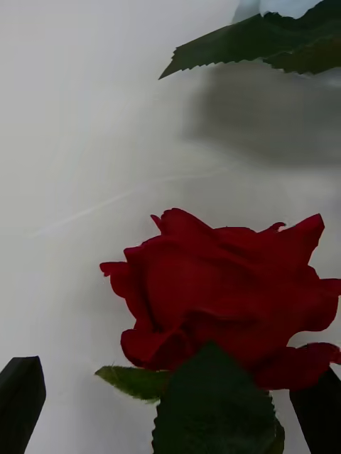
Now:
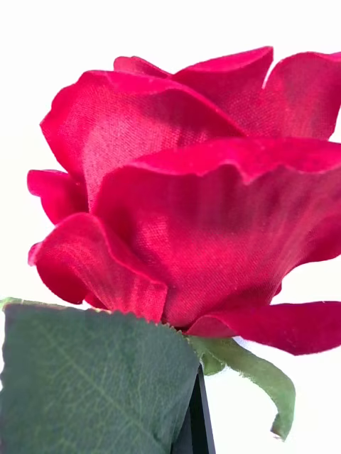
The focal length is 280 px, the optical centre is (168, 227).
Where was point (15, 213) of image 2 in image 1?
[30, 282]
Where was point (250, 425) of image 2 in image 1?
out of view
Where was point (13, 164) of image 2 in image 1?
[30, 239]
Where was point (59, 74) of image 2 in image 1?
[76, 165]
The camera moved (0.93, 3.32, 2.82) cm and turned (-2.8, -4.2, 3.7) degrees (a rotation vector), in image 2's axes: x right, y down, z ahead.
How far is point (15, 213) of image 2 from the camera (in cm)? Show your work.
In image 1: (30, 282)
Lens distortion: small
Corrected for the turn = (30, 282) rotated by (2.8, 4.2, -3.7) degrees = (59, 274)
Shift in y = 274 - 213 = 61 px
Pixels from centre = 274 - 227 = 47 px
Depth = (focal length * move down - pixels from centre * move ahead) / shift = (280 * 3.32 - 47 * 2.82) / 61 = (929.6 - 132.54) / 61 = 797.06 / 61 = 13.1 cm
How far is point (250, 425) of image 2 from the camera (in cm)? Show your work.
In image 1: out of view, so can't triangulate
Estimated depth ~ 10.7 cm
